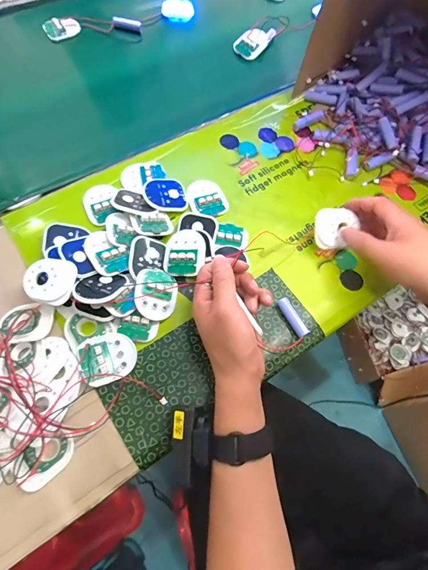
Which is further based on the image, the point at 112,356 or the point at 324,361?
the point at 324,361

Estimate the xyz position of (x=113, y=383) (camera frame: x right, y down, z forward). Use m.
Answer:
(-0.106, 0.104, 0.370)

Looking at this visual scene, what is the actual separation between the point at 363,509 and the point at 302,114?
1.855 ft

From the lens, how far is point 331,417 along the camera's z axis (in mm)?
1050

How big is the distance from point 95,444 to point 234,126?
18.33 inches

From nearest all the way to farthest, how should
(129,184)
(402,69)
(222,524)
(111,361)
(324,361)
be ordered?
1. (222,524)
2. (111,361)
3. (129,184)
4. (402,69)
5. (324,361)

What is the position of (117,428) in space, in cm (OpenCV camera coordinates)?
(-9.7, 14.5, 35.2)

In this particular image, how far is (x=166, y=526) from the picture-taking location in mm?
1017

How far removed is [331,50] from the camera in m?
0.53

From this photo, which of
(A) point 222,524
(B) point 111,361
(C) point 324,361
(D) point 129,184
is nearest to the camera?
(A) point 222,524

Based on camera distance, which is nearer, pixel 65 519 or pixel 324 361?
pixel 65 519

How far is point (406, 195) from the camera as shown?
0.51 metres

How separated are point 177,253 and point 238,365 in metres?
0.15

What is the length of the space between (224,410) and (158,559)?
92.5 centimetres

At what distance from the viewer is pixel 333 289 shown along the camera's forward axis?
44.0cm

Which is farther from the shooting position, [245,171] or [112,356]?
[245,171]

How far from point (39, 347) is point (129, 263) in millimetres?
127

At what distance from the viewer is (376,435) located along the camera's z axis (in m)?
1.09

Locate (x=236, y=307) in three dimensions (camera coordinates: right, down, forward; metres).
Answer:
(0.021, 0.021, 0.330)

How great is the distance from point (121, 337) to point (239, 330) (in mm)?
135

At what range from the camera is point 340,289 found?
43.7 cm

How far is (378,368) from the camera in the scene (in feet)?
3.56

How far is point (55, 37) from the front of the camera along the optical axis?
2.001 ft
